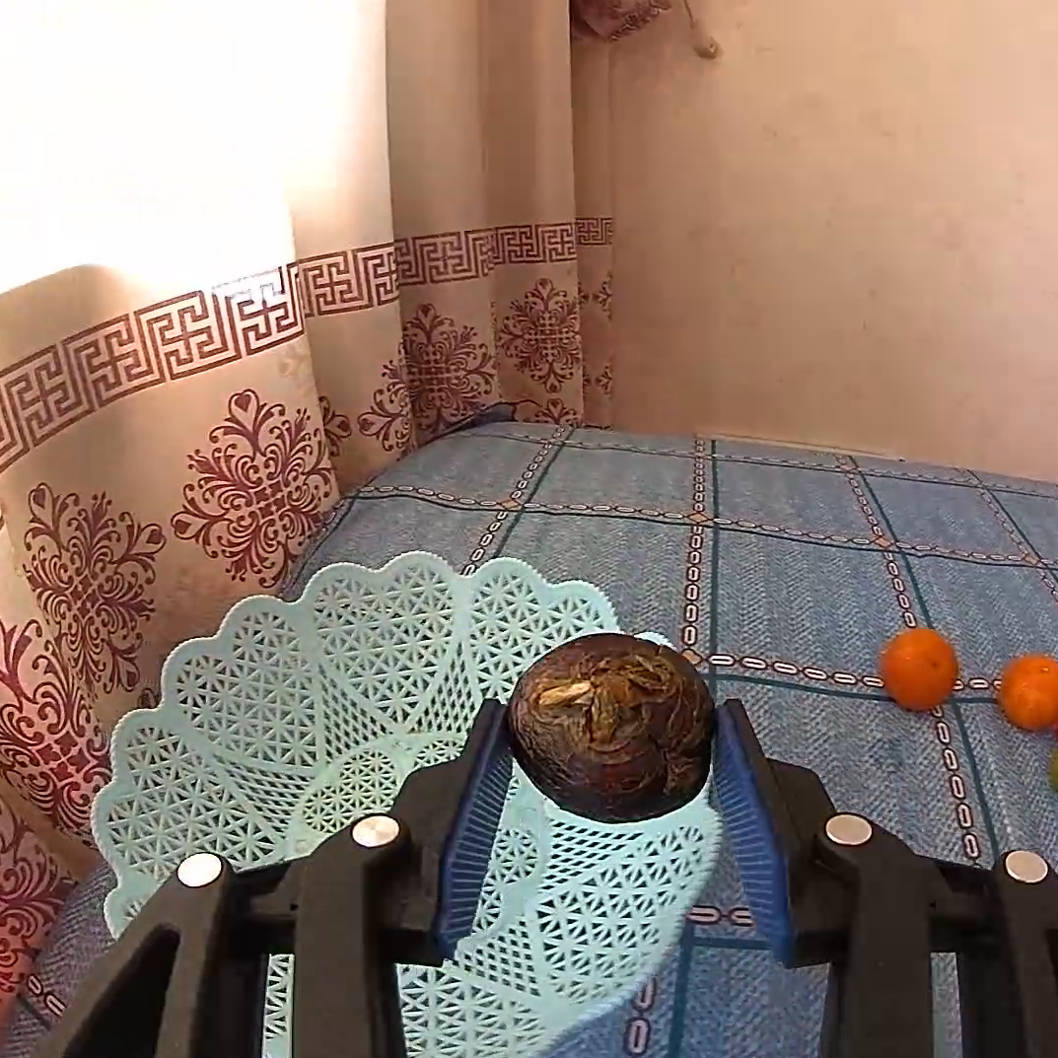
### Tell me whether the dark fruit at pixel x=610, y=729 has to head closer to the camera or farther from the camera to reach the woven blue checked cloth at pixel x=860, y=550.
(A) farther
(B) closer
A

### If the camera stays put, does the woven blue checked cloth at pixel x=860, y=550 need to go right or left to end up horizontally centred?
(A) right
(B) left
B

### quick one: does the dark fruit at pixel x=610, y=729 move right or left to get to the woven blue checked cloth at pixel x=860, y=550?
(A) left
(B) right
B

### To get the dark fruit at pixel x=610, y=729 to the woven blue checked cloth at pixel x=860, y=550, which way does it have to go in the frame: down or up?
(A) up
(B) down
A

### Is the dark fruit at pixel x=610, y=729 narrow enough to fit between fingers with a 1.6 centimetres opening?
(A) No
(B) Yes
A

